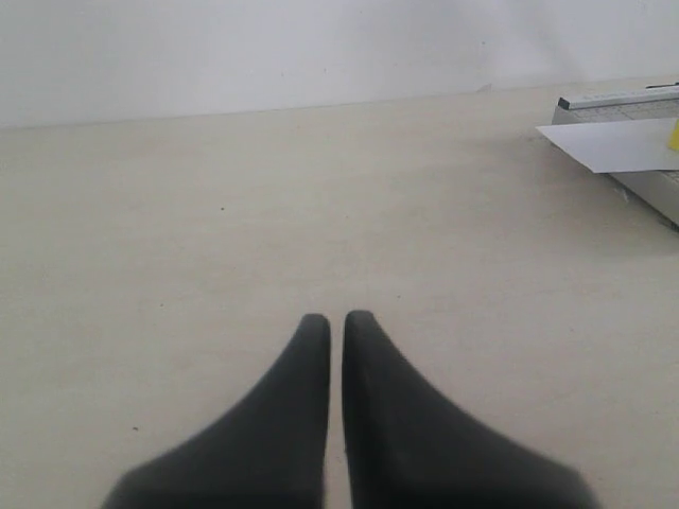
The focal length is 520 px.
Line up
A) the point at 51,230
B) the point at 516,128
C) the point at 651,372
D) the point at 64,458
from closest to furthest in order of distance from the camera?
the point at 64,458, the point at 651,372, the point at 51,230, the point at 516,128

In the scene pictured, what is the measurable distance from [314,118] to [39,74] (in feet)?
1.07

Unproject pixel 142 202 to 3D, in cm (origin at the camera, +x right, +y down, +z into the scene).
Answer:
(-18.5, -2.7, 49.7)

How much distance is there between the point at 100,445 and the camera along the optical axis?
11.37 inches

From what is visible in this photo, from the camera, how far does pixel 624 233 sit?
45.0 cm

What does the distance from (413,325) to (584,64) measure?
0.57 metres

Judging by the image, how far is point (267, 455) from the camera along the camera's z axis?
0.197ft

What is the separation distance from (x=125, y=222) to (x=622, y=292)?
1.349 ft

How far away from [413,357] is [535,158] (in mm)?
322

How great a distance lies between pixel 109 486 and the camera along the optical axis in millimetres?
269

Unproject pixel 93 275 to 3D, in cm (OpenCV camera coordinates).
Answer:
(-18.9, 3.4, 40.8)

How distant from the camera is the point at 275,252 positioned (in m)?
0.43

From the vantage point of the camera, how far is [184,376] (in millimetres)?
327

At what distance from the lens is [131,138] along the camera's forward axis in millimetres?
617

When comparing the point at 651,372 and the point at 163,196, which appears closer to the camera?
the point at 651,372

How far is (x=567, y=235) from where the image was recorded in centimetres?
44.8

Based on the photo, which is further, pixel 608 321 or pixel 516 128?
pixel 516 128

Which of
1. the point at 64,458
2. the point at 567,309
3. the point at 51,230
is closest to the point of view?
the point at 64,458

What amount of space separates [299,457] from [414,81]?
2.298 feet

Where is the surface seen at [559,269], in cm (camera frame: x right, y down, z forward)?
(17.4, 3.1, 41.2)

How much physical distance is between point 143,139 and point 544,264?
1.502 feet

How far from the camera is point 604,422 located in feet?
0.98
